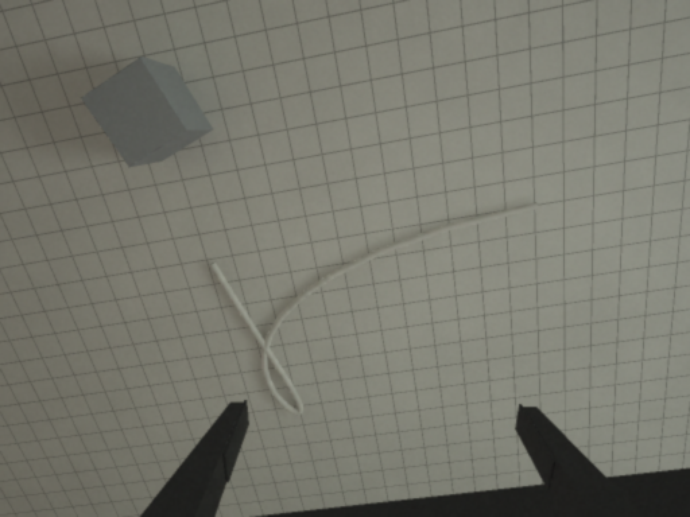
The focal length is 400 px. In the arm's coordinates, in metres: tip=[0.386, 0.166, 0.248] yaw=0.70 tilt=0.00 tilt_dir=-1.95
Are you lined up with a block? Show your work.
Block: pixel (147, 112)
Where the gripper would land: (367, 259)
Gap right in the image ≈ -0.125 m
Gap up in the image ≈ 0.097 m
Image right, in the arm's axes = (cos(yaw), sin(yaw)) = (cos(0.70), sin(0.70)) = (0.765, 0.644)
Image up, in the arm's axes = (-sin(yaw), cos(yaw)) = (-0.644, 0.765)
Move = gap right × image right + gap up × image up = -0.125 × (0.765, 0.644) + 0.097 × (-0.644, 0.765) = (-0.158, -0.006) m
Goal = tip + move = (0.386, 0.166) + (-0.158, -0.006) = (0.228, 0.160) m
Length of the move = √((-0.158)² + (-0.006)²) = 0.158 m
Lined up (within 0.02 m)? 0.158 ≥ 0.02, so no
